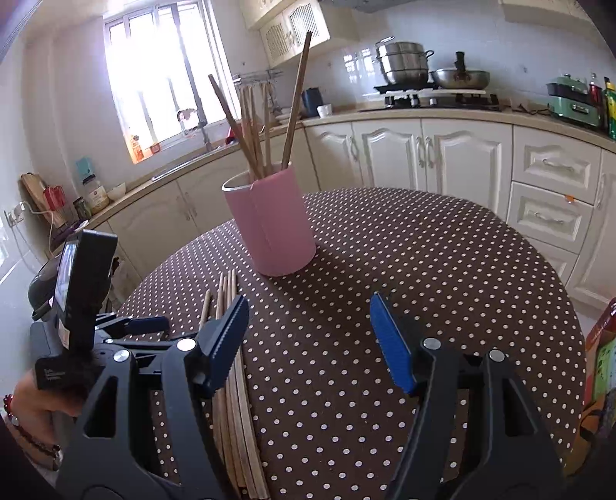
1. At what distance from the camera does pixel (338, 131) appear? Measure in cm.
Looks like 134.1 cm.
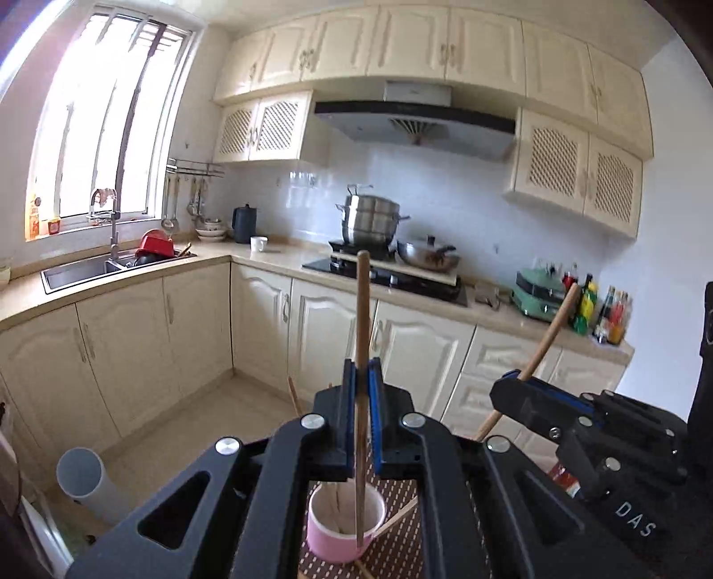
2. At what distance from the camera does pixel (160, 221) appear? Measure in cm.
Looks like 152.1 cm.
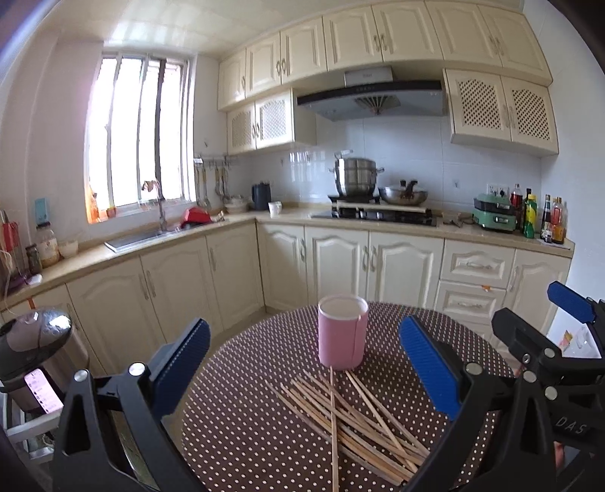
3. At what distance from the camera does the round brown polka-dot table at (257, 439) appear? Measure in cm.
Looks like 24.2 cm.
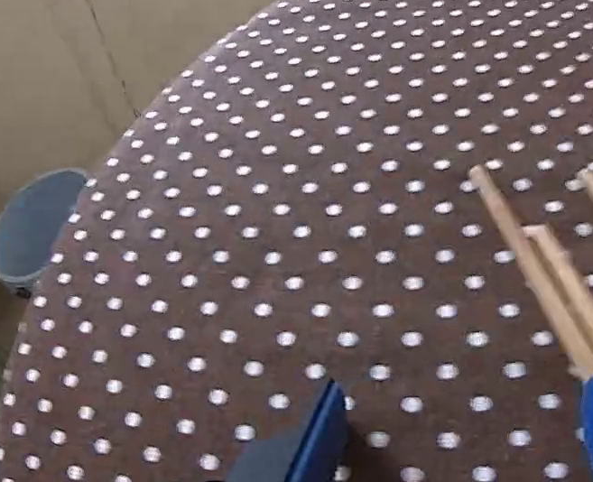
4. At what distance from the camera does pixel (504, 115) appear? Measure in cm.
Looks like 20.5 cm.
